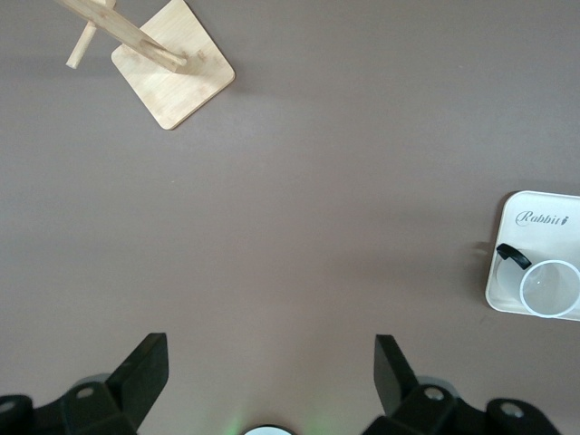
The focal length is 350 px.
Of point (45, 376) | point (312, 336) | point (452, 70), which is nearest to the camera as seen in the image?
point (452, 70)

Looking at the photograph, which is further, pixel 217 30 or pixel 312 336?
pixel 312 336

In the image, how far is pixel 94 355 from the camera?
70.9 centimetres

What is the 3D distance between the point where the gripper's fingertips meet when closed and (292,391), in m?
0.599

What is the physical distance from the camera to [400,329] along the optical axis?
65.9cm

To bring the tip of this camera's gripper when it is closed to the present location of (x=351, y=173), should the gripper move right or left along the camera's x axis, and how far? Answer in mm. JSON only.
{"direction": "right", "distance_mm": 113}

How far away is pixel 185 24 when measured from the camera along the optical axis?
0.586 metres

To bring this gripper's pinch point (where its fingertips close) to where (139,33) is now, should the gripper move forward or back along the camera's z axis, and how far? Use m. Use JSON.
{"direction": "forward", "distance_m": 0.292}

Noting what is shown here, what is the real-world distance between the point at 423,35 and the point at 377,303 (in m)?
0.468

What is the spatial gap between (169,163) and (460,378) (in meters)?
0.682

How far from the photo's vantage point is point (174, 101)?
1.998 ft

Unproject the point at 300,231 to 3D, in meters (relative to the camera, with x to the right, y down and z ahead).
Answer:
(0.014, 0.018, 0.641)

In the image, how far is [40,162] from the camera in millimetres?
650

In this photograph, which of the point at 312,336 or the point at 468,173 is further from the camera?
the point at 312,336

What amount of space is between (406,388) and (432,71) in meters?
0.592

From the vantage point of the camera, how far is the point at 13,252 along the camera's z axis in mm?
682

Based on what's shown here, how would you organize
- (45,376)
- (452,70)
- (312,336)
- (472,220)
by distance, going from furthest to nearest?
1. (45,376)
2. (312,336)
3. (472,220)
4. (452,70)

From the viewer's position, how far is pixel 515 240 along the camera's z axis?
2.024ft

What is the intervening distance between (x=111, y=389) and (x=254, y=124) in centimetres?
54.9

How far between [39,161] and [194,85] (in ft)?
1.084

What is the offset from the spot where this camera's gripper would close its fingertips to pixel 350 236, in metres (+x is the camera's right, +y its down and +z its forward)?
(0.114, -0.034, 0.472)

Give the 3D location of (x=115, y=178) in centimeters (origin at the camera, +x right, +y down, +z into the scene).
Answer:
(-32.8, -7.8, 64.6)

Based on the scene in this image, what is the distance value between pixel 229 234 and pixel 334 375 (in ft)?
1.125

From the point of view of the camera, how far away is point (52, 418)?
0.330ft

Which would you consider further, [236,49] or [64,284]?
[64,284]

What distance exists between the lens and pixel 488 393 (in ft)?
2.198

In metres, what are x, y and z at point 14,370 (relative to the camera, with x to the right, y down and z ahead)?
(-0.580, 0.310, 0.726)
